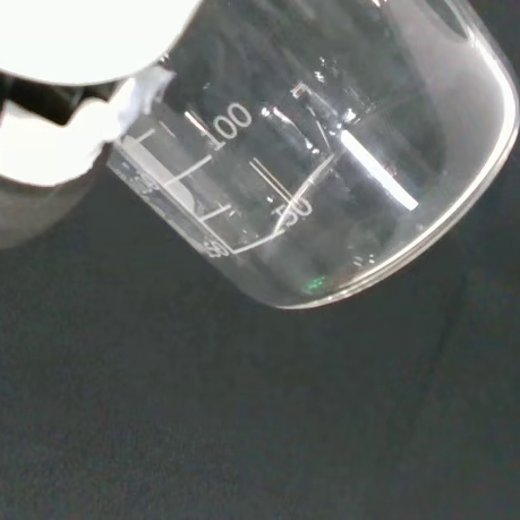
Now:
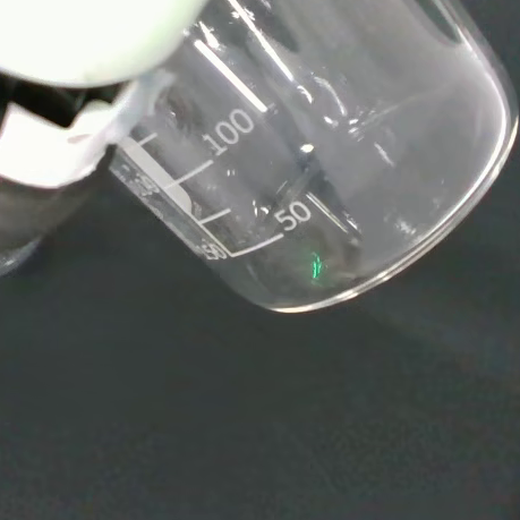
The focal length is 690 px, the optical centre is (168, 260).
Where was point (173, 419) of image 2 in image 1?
[176, 255]
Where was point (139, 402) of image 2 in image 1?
[145, 239]
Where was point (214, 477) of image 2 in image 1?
[210, 308]
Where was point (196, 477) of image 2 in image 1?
[194, 308]
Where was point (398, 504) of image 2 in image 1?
[354, 329]
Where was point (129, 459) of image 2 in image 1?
[136, 292]
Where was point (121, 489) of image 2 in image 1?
[128, 320]
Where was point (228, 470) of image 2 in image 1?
[222, 302]
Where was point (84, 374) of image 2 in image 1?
[92, 209]
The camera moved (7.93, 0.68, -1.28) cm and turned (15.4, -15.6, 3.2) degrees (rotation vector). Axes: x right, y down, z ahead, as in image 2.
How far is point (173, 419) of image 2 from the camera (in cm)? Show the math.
Same point in image 1: (176, 255)
Lens distortion: small
Corrected for the turn = (176, 255) rotated by (-15.4, 15.6, -3.2) degrees = (379, 444)
Disparity in x = 379 - 173 = 206 px
Pixels from centre = 379 - 168 = 211 px
Depth = (focal length * move right - pixels from centre * move ahead) / disparity = (690 * 7.93 - 211 * (-1.28)) / 206 = (5471.7 - (-270.08)) / 206 = 5741.78 / 206 = 27.9 cm
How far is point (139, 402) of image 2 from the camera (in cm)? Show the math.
Same point in image 1: (145, 239)
Lens distortion: small
Corrected for the turn = (145, 239) rotated by (-15.4, 15.6, -3.2) degrees = (344, 427)
Disparity in x = 344 - 139 = 205 px
Pixels from centre = 344 - 168 = 176 px
Depth = (focal length * move right - pixels from centre * move ahead) / disparity = (690 * 7.93 - 176 * (-1.28)) / 205 = (5471.7 - (-225.28)) / 205 = 5696.98 / 205 = 27.8 cm
